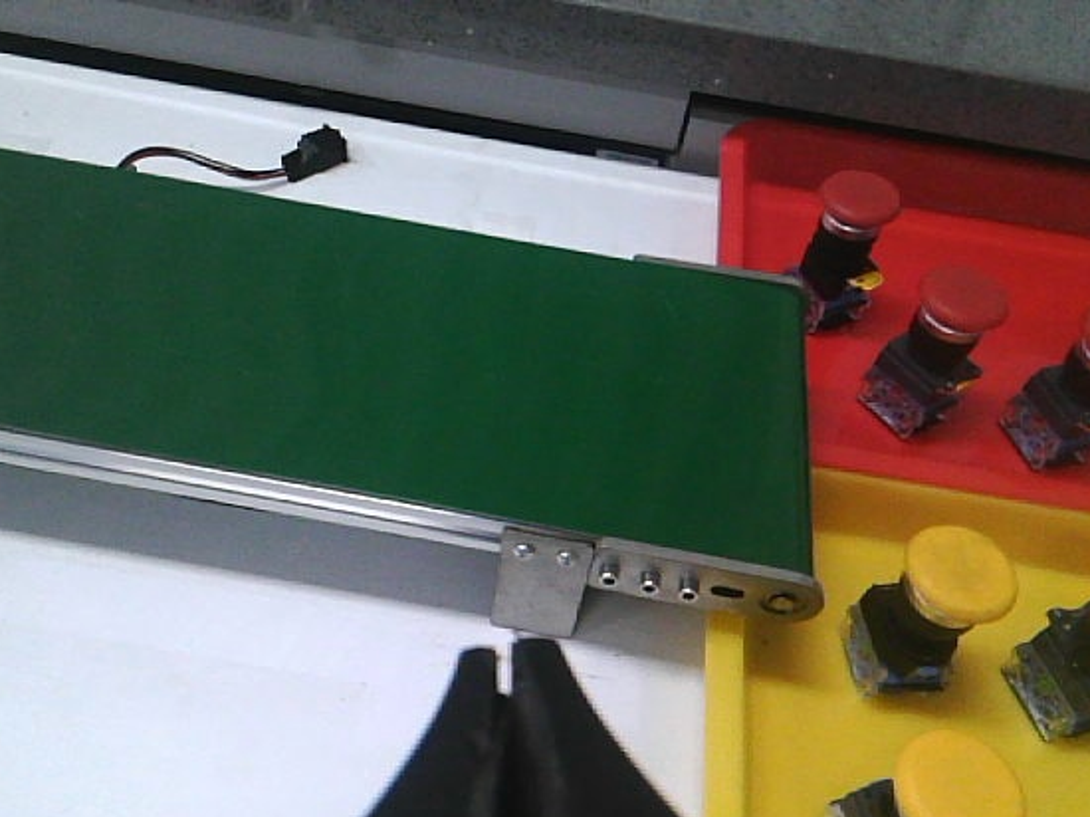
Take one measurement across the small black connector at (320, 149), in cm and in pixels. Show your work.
Physical size ≈ 3.9 cm
Endpoints: (282, 166), (344, 139)
Size in pixels = √((344 - 282)² + (166 - 139)²) = 68 px
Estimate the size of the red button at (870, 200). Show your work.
Physical size ≈ 3.5 cm
Endpoints: (821, 200), (898, 200)
Size in pixels = 898 - 821 = 77 px
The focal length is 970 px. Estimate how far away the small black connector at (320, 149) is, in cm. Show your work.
Depth = focal length × physical size / size in pixels = 970 × 3.9 / 68 = 55.6 cm
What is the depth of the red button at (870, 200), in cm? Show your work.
Depth = focal length × physical size / size in pixels = 970 × 3.5 / 77 = 44.1 cm
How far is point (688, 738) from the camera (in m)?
0.38
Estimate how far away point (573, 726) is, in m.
0.09
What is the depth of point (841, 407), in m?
0.48
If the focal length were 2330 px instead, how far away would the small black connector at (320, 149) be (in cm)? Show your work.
Depth = focal length × physical size / size in pixels = 2330 × 3.9 / 68 = 133.6 cm
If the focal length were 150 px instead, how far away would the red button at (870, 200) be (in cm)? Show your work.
Depth = focal length × physical size / size in pixels = 150 × 3.5 / 77 = 6.8 cm
